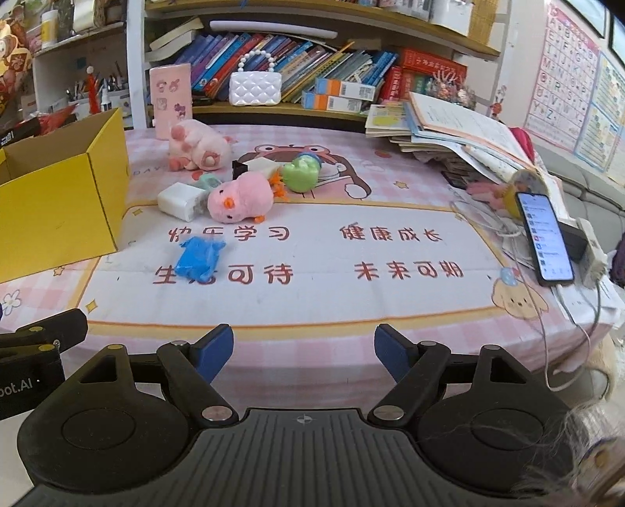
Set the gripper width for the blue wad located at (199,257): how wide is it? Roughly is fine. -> 4 centimetres
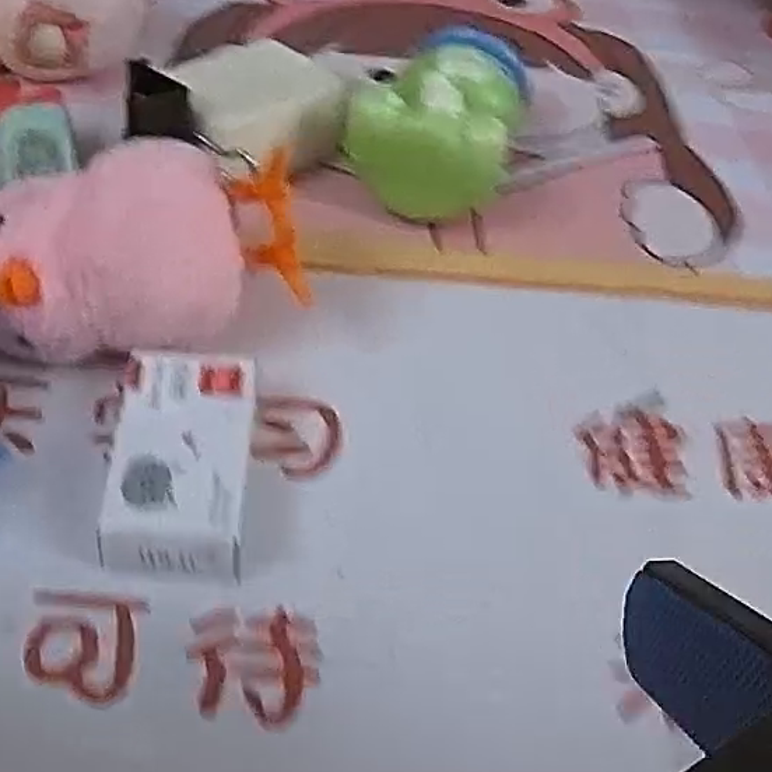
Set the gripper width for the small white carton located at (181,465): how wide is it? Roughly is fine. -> 3 centimetres
